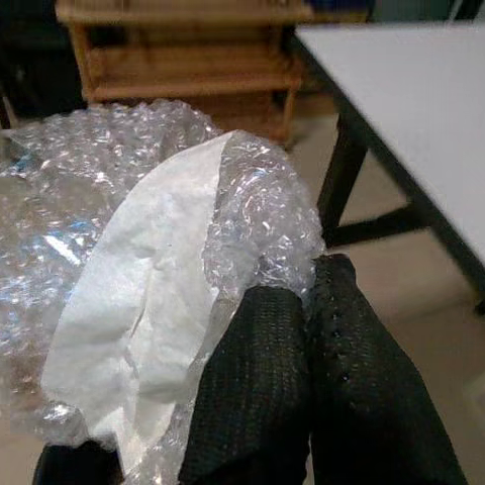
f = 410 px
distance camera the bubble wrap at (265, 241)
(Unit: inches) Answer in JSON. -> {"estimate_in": 3.7}
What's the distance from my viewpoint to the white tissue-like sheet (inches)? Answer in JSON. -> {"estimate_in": 4.4}
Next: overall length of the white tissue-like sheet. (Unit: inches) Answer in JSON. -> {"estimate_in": 3.5}
